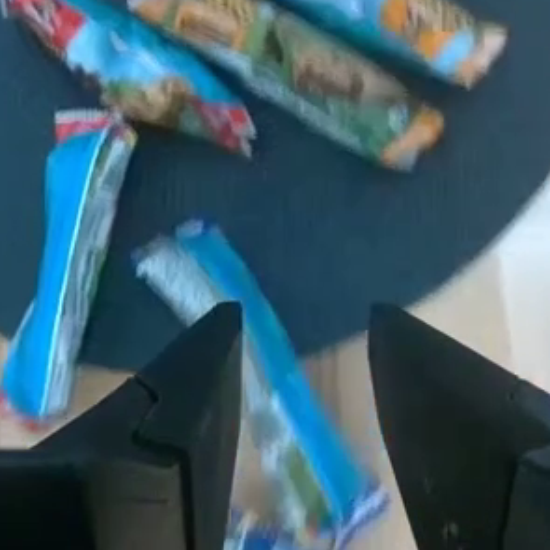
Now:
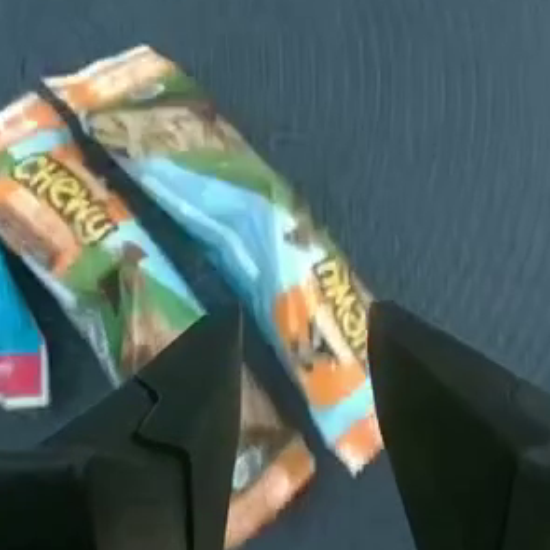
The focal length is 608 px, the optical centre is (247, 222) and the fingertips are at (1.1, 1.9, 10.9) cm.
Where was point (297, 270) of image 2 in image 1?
out of view
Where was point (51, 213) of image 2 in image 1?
[219, 12]
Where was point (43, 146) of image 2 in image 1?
out of view
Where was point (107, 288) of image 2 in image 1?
[270, 44]
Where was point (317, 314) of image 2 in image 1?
[411, 3]
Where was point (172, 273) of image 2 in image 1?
[306, 25]
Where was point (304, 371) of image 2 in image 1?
[413, 44]
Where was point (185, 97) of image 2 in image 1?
out of view
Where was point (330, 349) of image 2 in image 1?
[426, 23]
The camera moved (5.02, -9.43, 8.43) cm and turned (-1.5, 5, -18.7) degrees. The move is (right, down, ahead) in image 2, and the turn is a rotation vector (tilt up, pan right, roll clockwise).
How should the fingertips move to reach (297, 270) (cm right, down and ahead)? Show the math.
In image 1: out of view, so can't triangulate
Estimated depth ≈ 16.0 cm
Right of the camera = (x − centre x) × depth / focal length = (297 − 247) × 16.0 / 608 = 1.3 cm
Down from the camera = (y − centre y) × depth / focal length = (270 − 222) × 16.0 / 608 = 1.3 cm
Offset = (right, down, depth) − fingertips = (1.3, 1.3, 16.0) − (1.1, 1.9, 10.9) = (0.2, -0.6, 5.1) cm
Between the fingers? no
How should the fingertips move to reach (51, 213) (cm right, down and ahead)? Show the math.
In image 1: (219, 12)
Lens distortion: small
With the camera's turn undone = (219, 12) rotated by (1.5, -5, 18.7) degrees = (238, -13)
Parallax in y = -13 − 213 = -226 px
Pixels from centre = -13 − 222 = -235 px
Depth = (focal length × move down − pixels from centre × move ahead) / parallax = (608 × (-9.43) − (-235) × 8.43) / (-226) = (-5733.44 − (-1981.05)) / (-226) = -3752.39 / (-226) = 16.6 cm
Right of the camera = (x − centre x) × depth / focal length = (51 − 247) × 16.6 / 608 = -5.4 cm
Down from the camera = (y − centre y) × depth / focal length = (213 − 222) × 16.6 / 608 = -0.2 cm
Offset = (right, down, depth) − fingertips = (-5.4, -0.2, 16.6) − (1.1, 1.9, 10.9) = (-6.5, -2.1, 5.7) cm
Between the fingers? no
